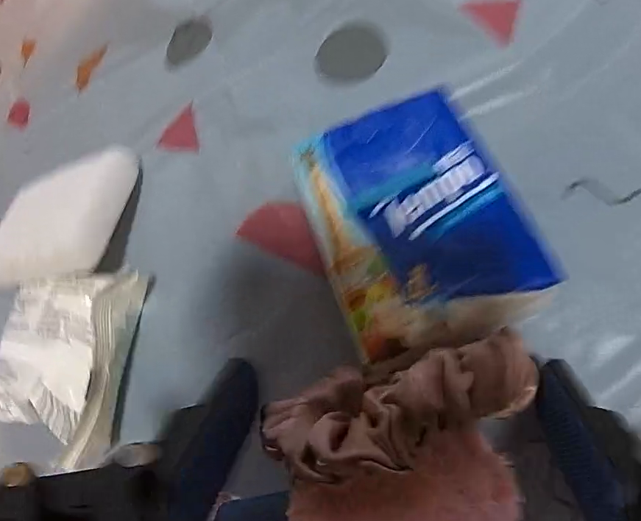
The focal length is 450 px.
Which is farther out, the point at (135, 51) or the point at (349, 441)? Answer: the point at (135, 51)
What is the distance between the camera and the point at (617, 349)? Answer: ~10.9 cm
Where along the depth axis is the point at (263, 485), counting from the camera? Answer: ~14.0 cm
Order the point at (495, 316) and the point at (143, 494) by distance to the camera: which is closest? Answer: the point at (143, 494)
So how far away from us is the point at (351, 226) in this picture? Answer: ~11.7 cm
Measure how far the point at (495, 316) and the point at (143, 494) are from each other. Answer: ~8.4 cm
